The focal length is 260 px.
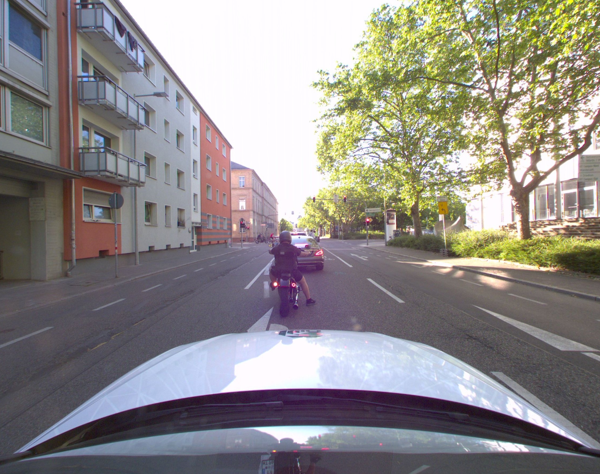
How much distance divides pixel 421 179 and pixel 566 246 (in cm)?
1170

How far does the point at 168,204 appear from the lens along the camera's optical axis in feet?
54.8

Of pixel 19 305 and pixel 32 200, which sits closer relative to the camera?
pixel 19 305

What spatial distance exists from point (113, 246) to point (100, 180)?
9.58ft

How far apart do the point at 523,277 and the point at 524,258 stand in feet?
8.68

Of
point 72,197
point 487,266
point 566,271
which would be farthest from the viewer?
point 487,266

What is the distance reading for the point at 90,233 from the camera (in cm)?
1038

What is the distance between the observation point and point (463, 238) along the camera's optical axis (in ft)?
47.5

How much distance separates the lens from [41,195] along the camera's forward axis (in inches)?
343

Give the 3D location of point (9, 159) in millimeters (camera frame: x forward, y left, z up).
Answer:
(6799, 7825, 2061)

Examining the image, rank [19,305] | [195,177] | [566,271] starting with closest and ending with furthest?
[19,305]
[566,271]
[195,177]

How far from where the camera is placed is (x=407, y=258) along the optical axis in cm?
1565

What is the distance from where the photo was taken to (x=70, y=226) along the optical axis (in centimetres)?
943

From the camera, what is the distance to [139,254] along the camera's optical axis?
13.7 m

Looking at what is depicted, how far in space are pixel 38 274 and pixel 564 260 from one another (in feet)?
58.5

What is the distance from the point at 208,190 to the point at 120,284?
17.1 meters

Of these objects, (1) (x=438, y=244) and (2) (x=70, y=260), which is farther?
(1) (x=438, y=244)

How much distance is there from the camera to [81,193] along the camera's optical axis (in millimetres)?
9905

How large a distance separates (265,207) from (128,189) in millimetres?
51690

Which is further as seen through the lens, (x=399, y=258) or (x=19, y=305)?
(x=399, y=258)

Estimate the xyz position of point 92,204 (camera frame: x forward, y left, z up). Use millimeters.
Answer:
(10831, 8859, 1383)

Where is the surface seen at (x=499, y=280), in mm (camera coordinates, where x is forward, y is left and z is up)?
(8427, -6389, -1362)

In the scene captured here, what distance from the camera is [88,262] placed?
10.5 m
